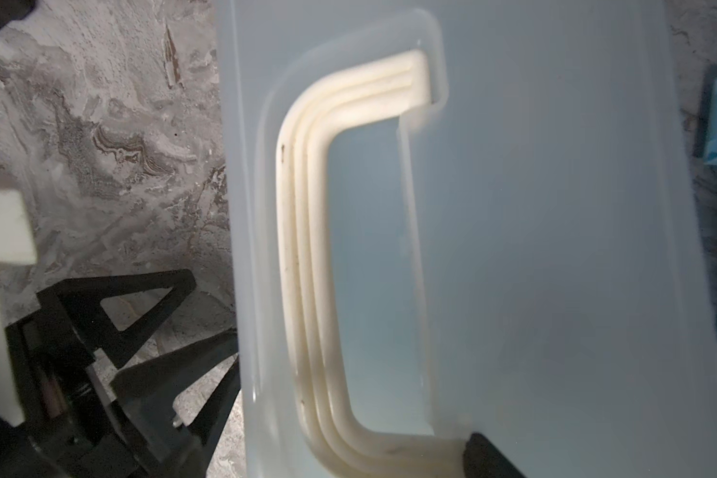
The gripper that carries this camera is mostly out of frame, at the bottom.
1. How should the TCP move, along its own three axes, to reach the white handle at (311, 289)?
0.9 centimeters to the left; 3.8 centimeters up; 2.7 centimeters forward
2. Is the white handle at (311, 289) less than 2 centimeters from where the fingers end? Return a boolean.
False
